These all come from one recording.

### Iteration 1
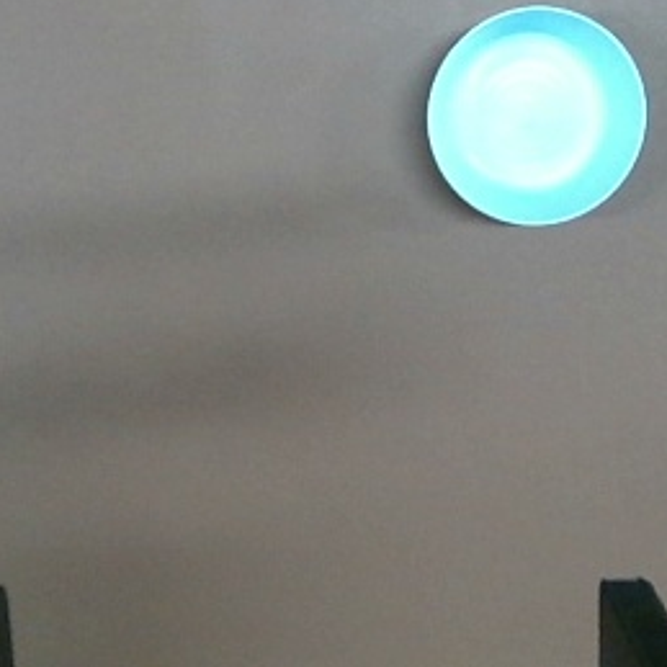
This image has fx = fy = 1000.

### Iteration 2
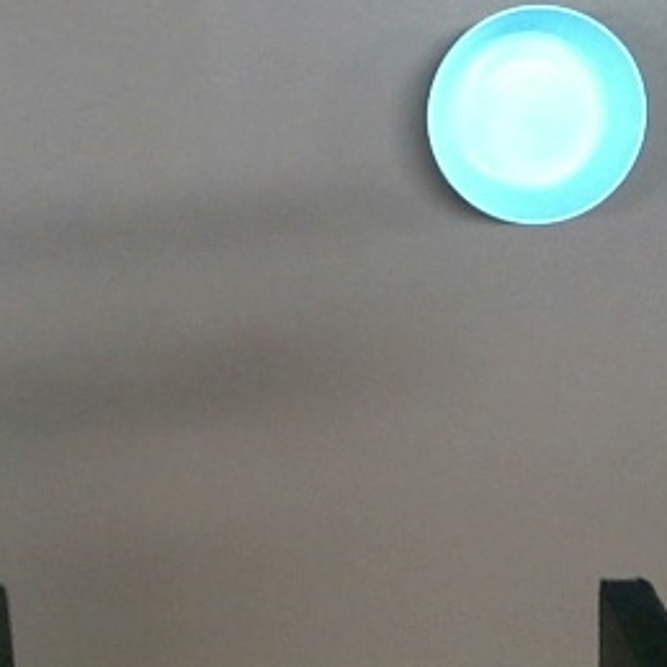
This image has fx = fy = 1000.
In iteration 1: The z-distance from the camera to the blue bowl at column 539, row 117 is 0.579 metres.
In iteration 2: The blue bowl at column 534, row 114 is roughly 0.124 metres across.
